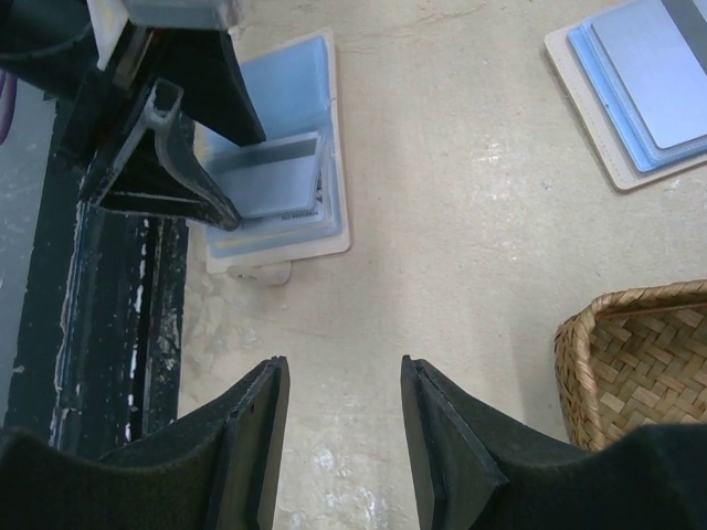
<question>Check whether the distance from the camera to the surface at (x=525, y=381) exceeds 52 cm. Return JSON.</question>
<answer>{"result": false}</answer>
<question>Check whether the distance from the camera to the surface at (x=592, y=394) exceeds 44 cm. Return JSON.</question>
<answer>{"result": false}</answer>
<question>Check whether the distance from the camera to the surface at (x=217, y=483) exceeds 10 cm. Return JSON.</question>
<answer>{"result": false}</answer>
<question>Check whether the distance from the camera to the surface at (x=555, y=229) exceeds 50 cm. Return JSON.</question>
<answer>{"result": false}</answer>
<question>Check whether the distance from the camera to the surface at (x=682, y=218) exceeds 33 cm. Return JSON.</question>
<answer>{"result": false}</answer>
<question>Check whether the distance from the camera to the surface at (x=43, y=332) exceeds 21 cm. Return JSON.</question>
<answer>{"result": true}</answer>
